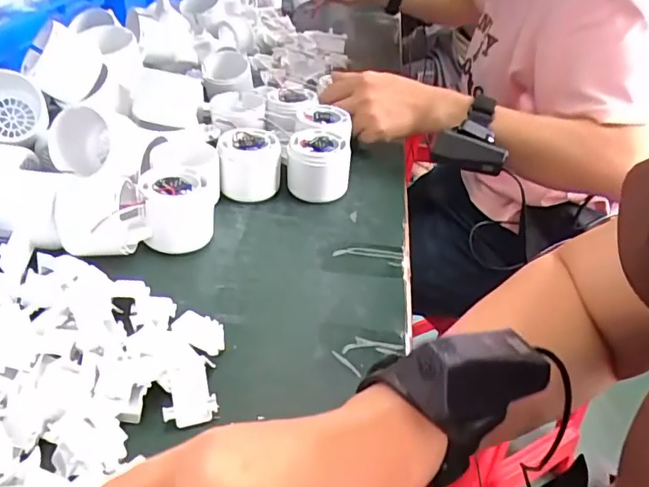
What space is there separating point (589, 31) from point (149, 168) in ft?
1.50

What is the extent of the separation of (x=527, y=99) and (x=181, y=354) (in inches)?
22.67

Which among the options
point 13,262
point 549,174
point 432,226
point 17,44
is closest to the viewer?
point 13,262

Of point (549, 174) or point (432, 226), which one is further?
point (432, 226)

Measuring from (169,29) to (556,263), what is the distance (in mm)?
558

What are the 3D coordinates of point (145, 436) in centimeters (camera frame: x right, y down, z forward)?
(-10.1, 10.9, 30.3)

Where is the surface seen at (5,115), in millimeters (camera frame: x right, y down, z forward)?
(-284, -114, 481)

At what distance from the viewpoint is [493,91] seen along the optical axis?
2.352 ft

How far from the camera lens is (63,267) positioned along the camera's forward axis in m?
0.39

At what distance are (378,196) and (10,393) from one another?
0.37 m

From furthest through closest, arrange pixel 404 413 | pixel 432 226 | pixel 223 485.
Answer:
1. pixel 432 226
2. pixel 404 413
3. pixel 223 485

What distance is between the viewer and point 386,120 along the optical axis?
1.895 ft

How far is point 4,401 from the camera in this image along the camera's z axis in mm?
293

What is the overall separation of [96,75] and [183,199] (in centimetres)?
17.4

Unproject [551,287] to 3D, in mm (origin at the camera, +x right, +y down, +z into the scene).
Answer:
(142, 27, 337)

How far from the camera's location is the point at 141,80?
0.52 meters

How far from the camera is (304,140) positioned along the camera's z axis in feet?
1.69

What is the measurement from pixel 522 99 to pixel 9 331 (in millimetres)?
640

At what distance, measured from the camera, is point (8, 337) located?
1.051 ft

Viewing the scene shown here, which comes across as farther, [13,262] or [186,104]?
[186,104]

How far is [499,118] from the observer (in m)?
0.55

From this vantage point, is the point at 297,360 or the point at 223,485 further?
the point at 297,360

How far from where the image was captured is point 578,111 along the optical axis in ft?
1.79
